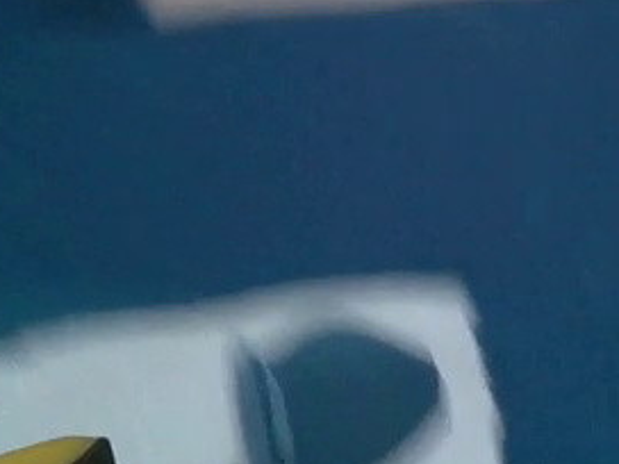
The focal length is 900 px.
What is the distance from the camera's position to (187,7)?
0.325 metres

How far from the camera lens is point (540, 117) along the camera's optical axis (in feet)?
1.227

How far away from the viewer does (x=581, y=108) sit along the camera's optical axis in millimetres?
384

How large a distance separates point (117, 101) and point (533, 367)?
0.603 feet

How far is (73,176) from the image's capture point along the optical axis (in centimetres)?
29.6

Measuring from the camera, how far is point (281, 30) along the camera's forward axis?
0.335 m

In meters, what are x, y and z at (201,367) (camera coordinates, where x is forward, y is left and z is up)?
(0.301, 0.034, -0.043)

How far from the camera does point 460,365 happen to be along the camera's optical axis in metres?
0.336

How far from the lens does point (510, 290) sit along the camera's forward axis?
0.350 metres

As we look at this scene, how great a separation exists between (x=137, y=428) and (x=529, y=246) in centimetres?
16.5

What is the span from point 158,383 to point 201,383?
0.014m

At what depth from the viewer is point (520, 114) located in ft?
1.212

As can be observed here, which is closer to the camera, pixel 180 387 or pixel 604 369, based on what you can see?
pixel 180 387

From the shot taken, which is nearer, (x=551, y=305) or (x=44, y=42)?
(x=44, y=42)

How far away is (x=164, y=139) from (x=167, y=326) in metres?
0.062

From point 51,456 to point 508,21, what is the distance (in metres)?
0.328

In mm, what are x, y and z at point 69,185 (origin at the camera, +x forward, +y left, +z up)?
(295, 76, 15)

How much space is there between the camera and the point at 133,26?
0.312 metres

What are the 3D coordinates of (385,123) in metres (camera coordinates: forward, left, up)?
(0.343, -0.030, 0.042)

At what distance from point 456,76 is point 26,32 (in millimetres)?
165

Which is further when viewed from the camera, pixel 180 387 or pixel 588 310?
pixel 588 310
